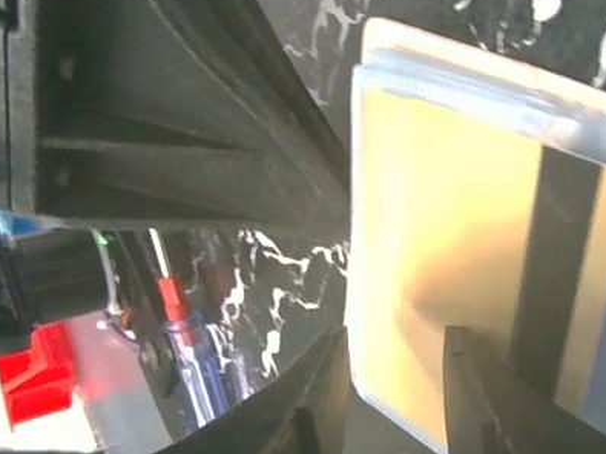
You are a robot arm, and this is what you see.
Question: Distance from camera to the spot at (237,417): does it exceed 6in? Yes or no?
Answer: No

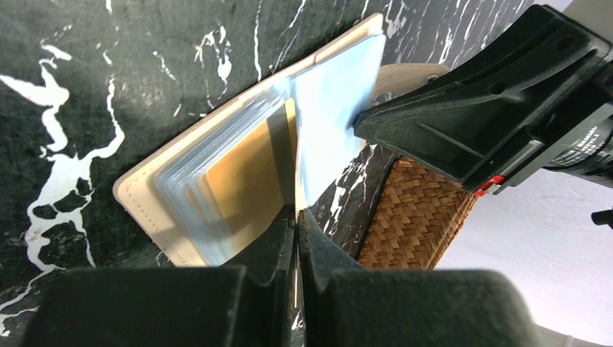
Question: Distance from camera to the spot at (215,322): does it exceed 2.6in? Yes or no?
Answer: No

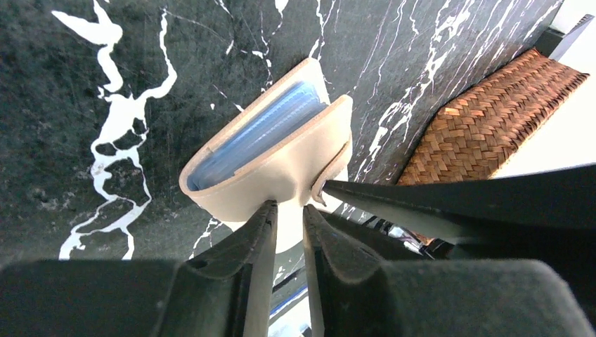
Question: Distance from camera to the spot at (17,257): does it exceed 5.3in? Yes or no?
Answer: No

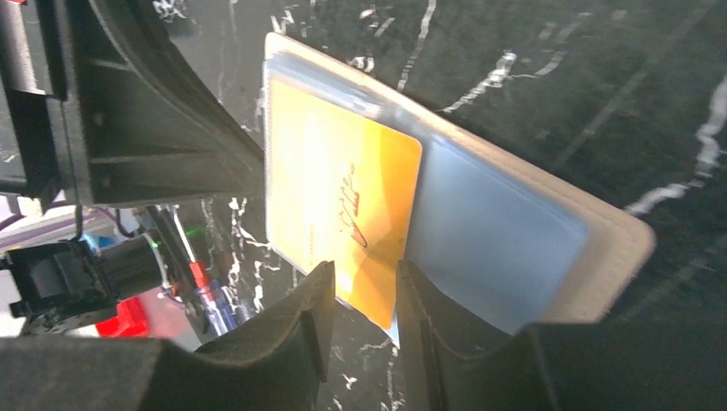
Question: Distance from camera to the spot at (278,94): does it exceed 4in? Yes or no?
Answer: Yes

